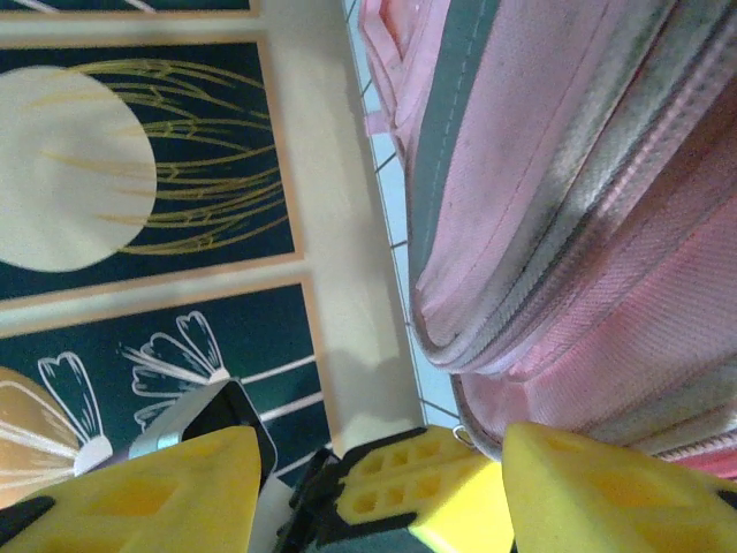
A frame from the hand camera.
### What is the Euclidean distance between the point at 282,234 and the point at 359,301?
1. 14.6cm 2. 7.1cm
1

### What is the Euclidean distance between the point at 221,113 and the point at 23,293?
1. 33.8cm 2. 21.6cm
1

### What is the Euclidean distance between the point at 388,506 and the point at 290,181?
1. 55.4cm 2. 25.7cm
1

